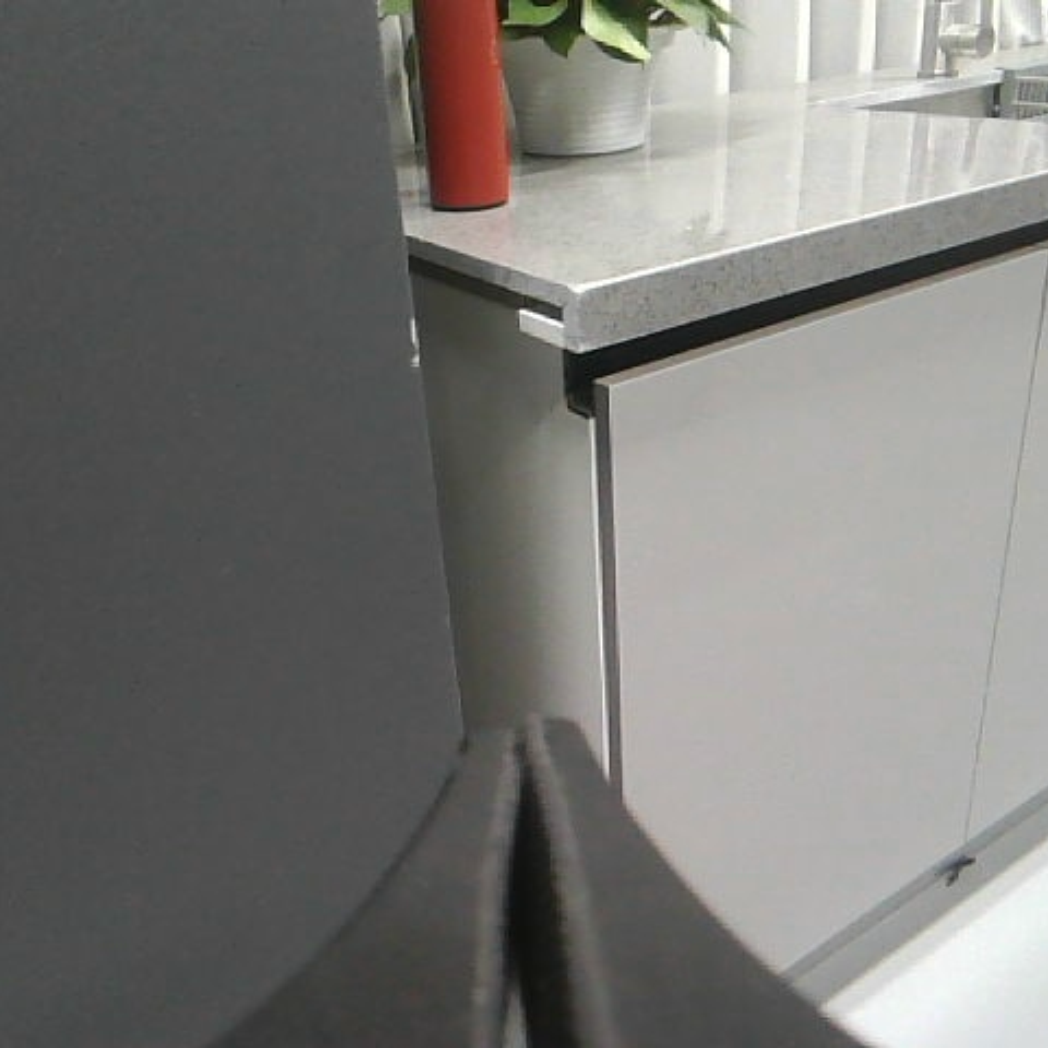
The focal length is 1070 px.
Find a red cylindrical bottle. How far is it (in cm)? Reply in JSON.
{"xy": [459, 31], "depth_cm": 85.3}
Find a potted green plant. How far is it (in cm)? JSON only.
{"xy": [599, 81], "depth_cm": 108.1}
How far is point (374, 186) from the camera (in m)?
0.52
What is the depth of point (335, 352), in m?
0.53
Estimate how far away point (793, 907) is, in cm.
105.8
